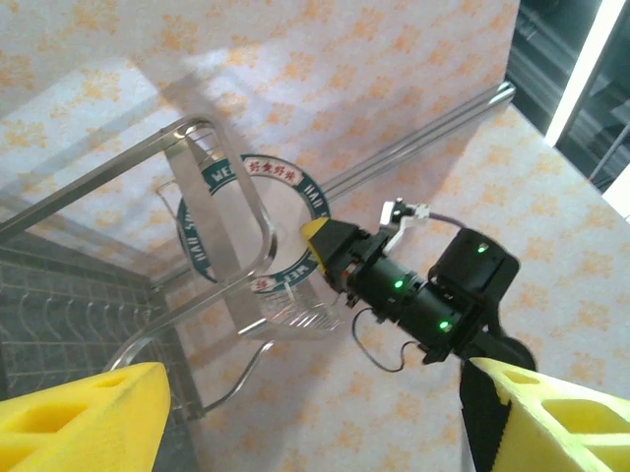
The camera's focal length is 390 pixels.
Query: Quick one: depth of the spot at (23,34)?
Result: About 42.1 cm.
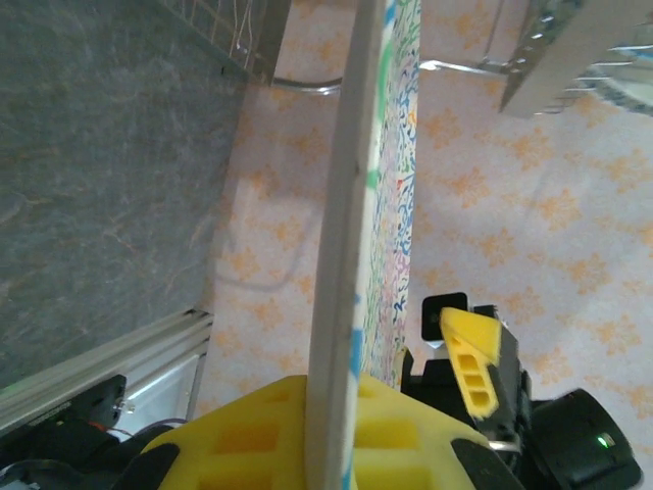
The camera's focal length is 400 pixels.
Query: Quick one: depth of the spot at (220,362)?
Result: About 71.7 cm.
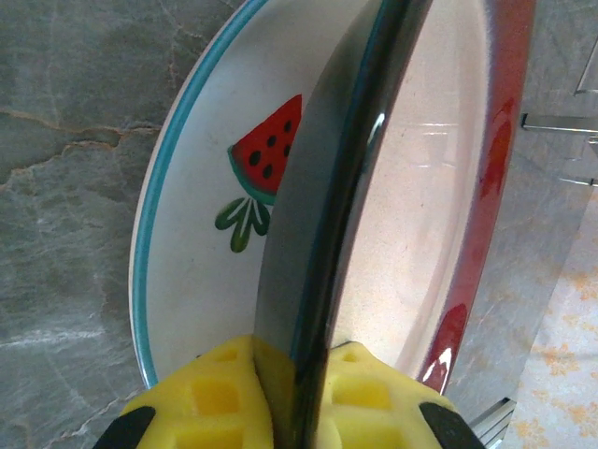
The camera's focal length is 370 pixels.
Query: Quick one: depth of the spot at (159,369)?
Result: About 11.1 cm.
